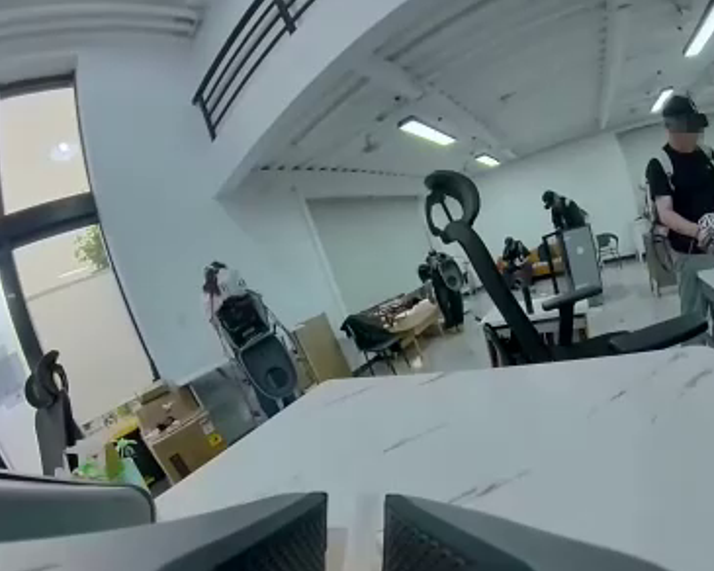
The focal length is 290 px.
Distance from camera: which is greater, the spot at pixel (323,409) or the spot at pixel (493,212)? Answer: spot at pixel (493,212)
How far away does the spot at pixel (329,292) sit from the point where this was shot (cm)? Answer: 379
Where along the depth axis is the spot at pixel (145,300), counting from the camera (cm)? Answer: 234
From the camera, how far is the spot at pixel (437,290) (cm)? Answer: 396
